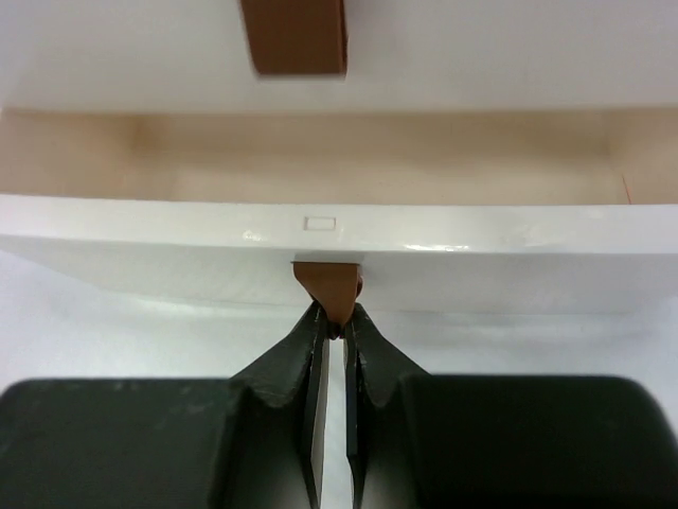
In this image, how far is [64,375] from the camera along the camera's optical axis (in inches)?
7.25

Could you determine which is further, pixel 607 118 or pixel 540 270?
pixel 607 118

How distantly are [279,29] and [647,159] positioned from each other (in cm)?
15.7

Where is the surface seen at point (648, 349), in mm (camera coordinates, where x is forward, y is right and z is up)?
(161, 123, -38)

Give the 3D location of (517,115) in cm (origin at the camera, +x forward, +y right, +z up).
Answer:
(19.1, 8.4, 6.4)

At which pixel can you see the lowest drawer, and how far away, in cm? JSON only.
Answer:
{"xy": [339, 228], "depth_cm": 11.1}

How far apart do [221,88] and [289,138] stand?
0.079 meters

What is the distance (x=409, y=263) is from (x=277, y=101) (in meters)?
0.065

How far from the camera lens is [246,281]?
0.150 metres

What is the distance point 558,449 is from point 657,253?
0.096 m

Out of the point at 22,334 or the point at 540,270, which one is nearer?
the point at 540,270

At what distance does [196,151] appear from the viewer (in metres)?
0.206

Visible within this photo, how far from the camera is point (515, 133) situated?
190 millimetres

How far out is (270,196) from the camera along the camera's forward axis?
197 millimetres

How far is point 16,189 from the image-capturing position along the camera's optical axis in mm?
148

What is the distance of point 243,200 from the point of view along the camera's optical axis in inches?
7.89

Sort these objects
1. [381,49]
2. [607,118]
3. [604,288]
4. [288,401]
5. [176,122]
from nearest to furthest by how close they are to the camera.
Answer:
[288,401]
[381,49]
[604,288]
[607,118]
[176,122]

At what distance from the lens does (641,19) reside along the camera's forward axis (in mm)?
96
